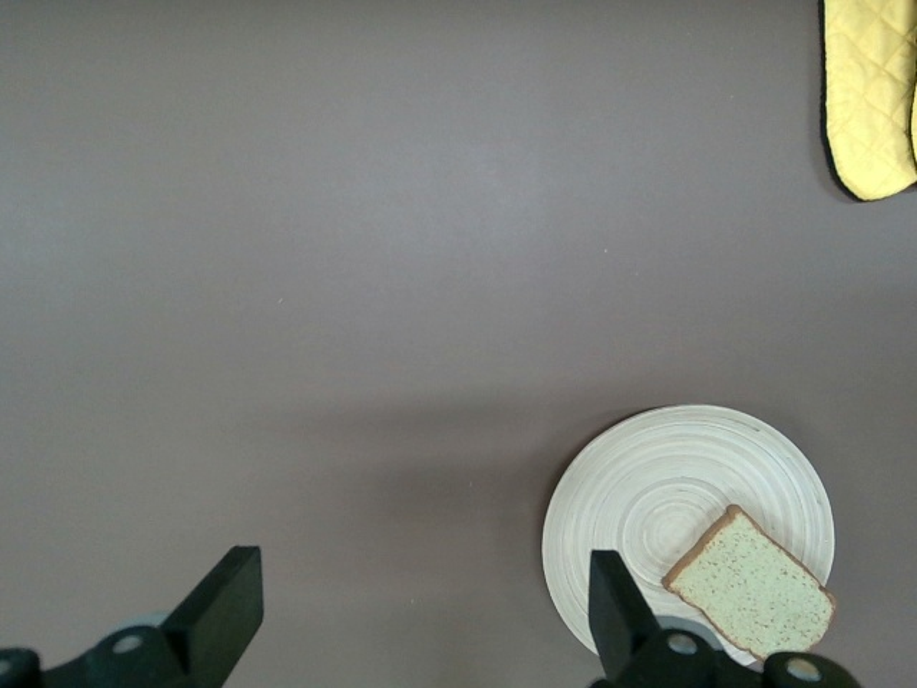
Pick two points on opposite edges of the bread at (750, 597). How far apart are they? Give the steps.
Actual span: about 10.6 cm
Edges: (720, 631), (789, 555)
Apparent span = sqrt((789 - 720)^2 + (631 - 555)^2) = 103 px
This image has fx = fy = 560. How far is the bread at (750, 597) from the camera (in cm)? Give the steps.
Distance = focal length * actual span / apparent span = 560 * 10.6 / 103 = 57.6 cm
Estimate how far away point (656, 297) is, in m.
0.568
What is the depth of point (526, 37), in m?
0.539
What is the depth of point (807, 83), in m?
0.538
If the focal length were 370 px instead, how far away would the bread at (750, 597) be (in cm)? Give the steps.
Distance = focal length * actual span / apparent span = 370 * 10.6 / 103 = 38.1 cm
